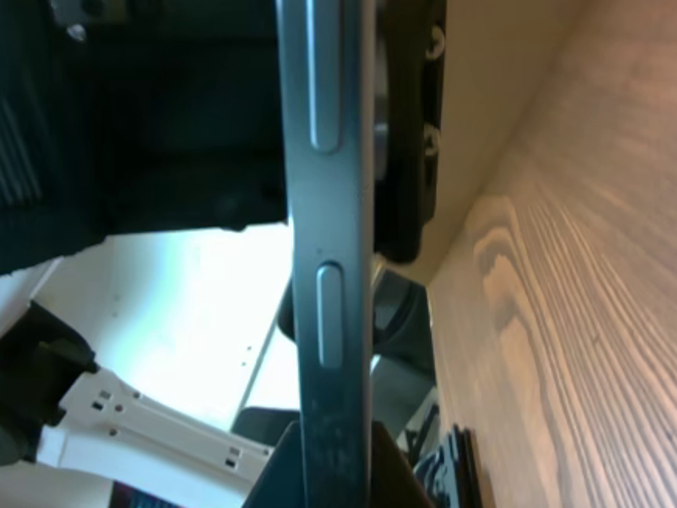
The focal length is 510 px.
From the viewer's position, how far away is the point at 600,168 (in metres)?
0.481

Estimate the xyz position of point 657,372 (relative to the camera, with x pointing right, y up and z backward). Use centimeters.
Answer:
(20.3, -7.5, -31.4)

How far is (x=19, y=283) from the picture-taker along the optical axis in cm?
32.4

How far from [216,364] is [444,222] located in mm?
2724

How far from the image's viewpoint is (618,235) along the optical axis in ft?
1.348

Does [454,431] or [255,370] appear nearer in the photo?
[454,431]

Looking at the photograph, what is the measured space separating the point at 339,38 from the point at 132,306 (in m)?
3.499

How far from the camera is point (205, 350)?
327.2 cm

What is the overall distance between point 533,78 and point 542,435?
21.55 inches

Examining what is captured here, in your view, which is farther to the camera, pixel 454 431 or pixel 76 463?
pixel 454 431

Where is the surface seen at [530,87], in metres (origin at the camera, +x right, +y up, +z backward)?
(0.288, 0.250, -0.753)

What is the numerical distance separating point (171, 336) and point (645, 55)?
3.204 meters

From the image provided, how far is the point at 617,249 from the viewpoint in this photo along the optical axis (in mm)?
403

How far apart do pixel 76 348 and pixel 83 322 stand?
331.7 centimetres

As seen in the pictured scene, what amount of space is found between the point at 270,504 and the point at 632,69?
1.862 ft

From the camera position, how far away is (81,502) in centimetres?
366.5

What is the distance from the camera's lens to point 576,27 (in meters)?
0.689

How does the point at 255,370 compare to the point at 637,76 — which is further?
the point at 255,370

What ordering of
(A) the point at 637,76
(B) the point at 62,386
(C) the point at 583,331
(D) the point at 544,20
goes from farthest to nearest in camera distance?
1. (D) the point at 544,20
2. (A) the point at 637,76
3. (C) the point at 583,331
4. (B) the point at 62,386

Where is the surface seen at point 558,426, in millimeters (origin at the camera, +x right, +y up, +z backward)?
(173, -136, -391)

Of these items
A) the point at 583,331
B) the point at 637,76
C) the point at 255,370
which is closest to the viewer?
the point at 583,331

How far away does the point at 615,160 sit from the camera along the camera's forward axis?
45.9 centimetres

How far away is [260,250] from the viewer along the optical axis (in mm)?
3012
